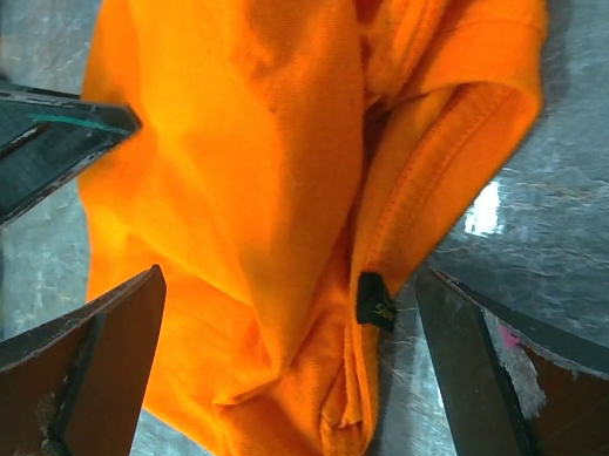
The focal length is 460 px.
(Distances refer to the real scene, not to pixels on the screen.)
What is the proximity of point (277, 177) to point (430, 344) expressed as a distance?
0.230ft

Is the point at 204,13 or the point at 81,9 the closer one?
the point at 204,13

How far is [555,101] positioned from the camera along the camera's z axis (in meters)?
0.123

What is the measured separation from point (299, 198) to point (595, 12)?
92mm

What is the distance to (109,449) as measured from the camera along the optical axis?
0.350 ft

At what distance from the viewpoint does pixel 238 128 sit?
0.146 metres

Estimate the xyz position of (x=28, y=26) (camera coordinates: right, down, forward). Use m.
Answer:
(-0.238, -0.174, 0.385)

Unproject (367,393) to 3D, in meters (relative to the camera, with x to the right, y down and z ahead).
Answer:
(0.021, 0.055, 0.155)

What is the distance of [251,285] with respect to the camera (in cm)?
15.3

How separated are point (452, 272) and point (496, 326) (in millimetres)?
51

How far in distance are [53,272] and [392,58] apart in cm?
36.4

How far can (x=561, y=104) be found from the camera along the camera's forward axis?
12.3 centimetres

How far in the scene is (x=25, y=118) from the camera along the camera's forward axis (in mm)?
184

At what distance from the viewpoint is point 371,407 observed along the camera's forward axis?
15.6 centimetres

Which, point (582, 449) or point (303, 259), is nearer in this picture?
point (582, 449)

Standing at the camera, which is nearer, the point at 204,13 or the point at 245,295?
the point at 204,13

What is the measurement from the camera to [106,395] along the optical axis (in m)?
0.104

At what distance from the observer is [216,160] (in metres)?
0.160

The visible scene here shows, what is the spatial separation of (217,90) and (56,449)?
11.1 cm

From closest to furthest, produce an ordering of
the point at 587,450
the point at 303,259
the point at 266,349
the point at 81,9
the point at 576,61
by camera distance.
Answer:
the point at 587,450 < the point at 576,61 < the point at 303,259 < the point at 266,349 < the point at 81,9

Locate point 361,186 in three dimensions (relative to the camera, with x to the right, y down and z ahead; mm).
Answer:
(19, -13, 150)

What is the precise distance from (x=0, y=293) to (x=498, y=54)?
55.8 cm

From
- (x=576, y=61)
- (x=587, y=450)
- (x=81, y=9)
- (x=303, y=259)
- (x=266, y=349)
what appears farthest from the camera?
(x=81, y=9)
